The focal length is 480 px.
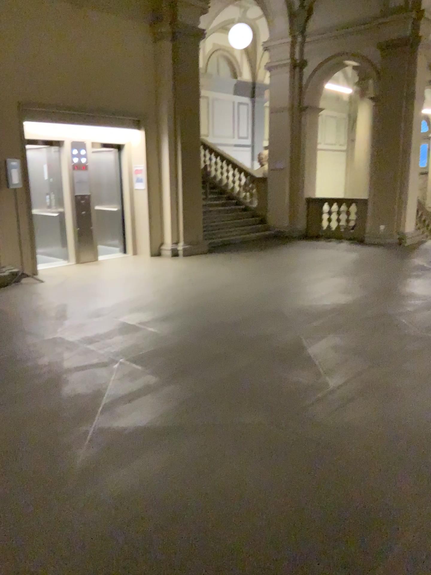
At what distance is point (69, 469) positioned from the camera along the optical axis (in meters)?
2.59

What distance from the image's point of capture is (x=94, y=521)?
2.20m

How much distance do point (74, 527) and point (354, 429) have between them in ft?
5.66

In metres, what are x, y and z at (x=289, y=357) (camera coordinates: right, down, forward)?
(0.65, 0.66, 4.17)

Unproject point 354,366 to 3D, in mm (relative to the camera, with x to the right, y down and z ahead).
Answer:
(1157, 701, 3957)

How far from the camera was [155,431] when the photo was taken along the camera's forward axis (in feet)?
9.80

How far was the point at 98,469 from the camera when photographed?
259 cm

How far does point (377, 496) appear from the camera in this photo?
7.70 ft

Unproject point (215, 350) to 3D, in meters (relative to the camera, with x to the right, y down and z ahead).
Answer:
(0.01, 0.63, 4.36)

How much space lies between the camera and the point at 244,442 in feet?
9.39

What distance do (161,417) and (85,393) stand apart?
698mm

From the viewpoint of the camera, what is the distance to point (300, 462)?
2.64 meters

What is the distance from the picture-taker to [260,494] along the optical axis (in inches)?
93.9

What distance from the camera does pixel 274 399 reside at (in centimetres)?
339

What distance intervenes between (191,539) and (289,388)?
1.65 meters

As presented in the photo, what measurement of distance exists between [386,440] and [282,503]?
2.89ft
